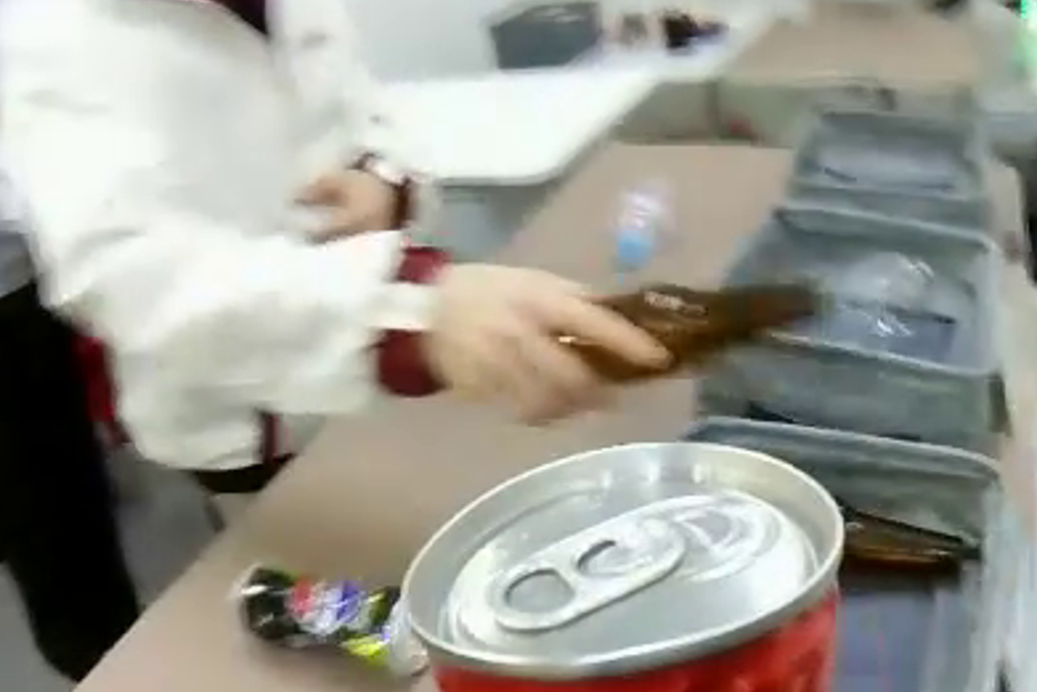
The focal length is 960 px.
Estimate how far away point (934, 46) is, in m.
1.980
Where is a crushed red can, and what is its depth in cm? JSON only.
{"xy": [621, 616], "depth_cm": 10.1}
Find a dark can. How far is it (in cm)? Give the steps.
Position in the image: (298, 611)
Opposite edges: (326, 647), (342, 583)
Span in the image = sqrt((342 - 326)^2 + (647 - 583)^2) = 66 px
Real span ≈ 4.2 cm
Depth = focal length * real span / span in the image = 960 * 4.2 / 66 = 61.1 cm
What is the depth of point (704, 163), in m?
1.250
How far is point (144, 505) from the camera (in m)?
2.123
